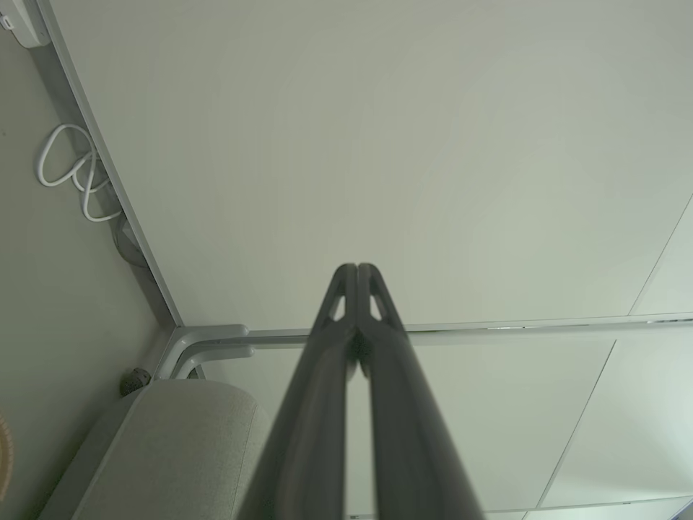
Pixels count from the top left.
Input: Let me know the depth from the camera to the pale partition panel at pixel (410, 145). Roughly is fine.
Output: 64 centimeters
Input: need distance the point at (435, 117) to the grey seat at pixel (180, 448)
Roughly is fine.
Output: 70 centimeters
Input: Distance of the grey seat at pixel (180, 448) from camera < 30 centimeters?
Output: no
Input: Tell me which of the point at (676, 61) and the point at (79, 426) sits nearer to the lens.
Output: the point at (676, 61)
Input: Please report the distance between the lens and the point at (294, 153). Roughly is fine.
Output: 66 centimeters
